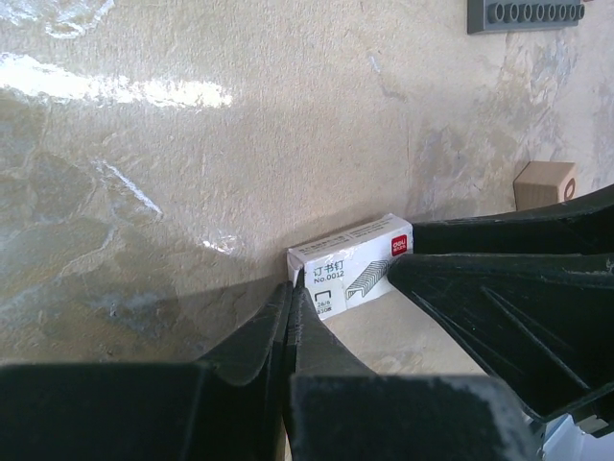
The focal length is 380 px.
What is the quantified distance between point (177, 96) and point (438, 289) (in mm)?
120

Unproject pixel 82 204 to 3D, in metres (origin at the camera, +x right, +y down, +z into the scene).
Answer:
(-0.066, -0.009, 0.107)

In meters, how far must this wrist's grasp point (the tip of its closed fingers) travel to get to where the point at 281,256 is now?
0.02

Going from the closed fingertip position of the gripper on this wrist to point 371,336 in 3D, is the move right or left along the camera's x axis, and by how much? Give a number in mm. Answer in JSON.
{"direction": "right", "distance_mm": 40}

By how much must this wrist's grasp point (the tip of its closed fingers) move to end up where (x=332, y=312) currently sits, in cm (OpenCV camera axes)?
(1.6, 0.8, 0.8)

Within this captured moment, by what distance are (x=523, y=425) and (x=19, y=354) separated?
12.6cm

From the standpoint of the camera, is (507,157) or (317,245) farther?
(507,157)

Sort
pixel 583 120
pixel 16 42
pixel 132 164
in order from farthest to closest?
pixel 583 120 → pixel 132 164 → pixel 16 42

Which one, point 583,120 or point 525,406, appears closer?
point 525,406

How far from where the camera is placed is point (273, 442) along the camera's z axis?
7.2 cm

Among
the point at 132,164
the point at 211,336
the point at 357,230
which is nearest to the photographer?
the point at 132,164

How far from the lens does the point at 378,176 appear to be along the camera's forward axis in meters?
0.18

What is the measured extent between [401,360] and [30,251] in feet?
0.64

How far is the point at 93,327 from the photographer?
0.12 metres

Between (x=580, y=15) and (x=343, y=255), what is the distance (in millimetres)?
263

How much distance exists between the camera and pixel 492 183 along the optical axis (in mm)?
252

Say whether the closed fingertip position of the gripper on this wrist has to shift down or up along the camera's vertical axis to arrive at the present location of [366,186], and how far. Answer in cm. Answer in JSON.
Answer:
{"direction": "up", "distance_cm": 4.7}

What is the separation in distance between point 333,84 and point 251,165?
50mm

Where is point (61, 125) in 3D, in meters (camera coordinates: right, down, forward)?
(-0.068, -0.029, 0.100)

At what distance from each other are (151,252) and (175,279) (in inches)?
0.52

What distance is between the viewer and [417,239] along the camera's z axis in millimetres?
180

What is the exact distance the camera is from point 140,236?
0.12 m

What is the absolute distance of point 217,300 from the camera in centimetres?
14.1

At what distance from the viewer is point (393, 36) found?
0.17m

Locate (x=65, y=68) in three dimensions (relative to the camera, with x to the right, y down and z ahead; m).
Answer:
(-0.066, -0.044, 0.098)

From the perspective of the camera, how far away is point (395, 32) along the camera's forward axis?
0.554ft

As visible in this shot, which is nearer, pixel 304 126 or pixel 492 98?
pixel 304 126
